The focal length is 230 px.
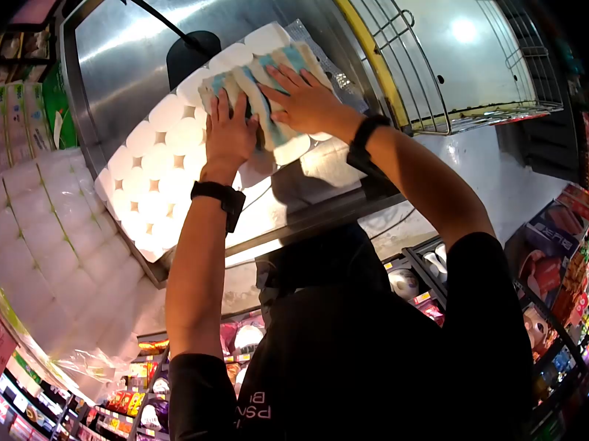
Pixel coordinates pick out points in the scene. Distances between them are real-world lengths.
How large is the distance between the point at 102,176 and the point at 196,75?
342 mm

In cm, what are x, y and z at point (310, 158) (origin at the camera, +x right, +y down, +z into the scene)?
(4.2, -15.4, 54.9)

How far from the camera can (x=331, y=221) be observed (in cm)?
56.9

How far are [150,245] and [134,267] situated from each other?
15.0 centimetres

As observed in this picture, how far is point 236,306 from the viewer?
5.050 feet

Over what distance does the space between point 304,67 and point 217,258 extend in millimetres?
368

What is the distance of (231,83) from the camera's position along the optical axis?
359 millimetres

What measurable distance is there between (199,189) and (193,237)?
0.230 feet

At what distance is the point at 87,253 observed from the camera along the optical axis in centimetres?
40.0

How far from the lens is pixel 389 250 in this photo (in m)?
1.439

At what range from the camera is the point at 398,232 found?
1379mm

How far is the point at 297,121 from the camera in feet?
1.140

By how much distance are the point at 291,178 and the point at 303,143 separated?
165 millimetres

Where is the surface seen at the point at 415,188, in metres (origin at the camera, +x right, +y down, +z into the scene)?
(0.148, -0.041, 0.248)

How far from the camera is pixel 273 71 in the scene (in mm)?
350

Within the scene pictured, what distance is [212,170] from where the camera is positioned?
1.011 feet

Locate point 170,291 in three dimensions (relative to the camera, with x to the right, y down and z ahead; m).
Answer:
(-0.148, 0.084, 0.233)

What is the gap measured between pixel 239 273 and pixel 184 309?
1.337 metres
